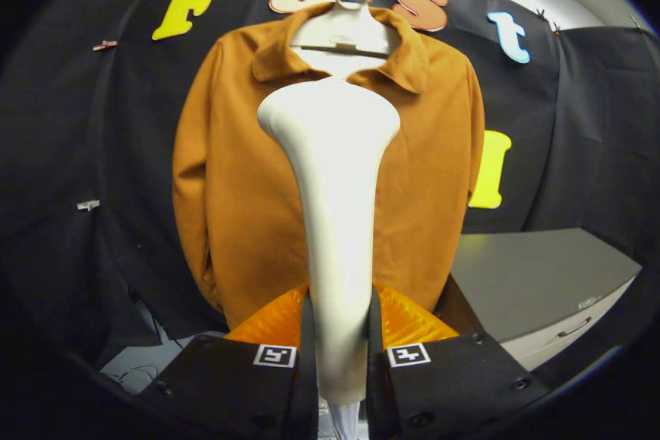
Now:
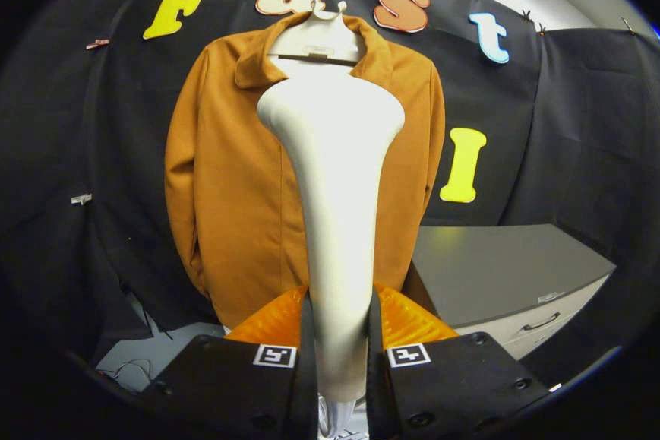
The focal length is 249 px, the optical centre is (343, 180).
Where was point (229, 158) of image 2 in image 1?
[246, 160]
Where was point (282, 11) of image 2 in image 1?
[297, 10]
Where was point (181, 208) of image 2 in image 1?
[190, 217]
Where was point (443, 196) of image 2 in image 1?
[471, 202]
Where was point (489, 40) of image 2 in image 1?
[509, 39]
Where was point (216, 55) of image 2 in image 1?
[231, 47]
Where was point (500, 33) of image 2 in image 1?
[519, 32]
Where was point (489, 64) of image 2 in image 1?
[511, 64]
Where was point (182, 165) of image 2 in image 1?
[192, 169]
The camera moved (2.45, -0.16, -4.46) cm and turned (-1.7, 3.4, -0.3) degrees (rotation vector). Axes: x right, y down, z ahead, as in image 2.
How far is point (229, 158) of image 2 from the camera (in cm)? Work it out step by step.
Same point in image 1: (246, 160)
Lens distortion: too large to triangulate
Depth ~ 32.1 cm
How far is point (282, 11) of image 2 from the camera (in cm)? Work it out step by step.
Same point in image 1: (297, 10)
Lens distortion: too large to triangulate
Depth ~ 65.9 cm
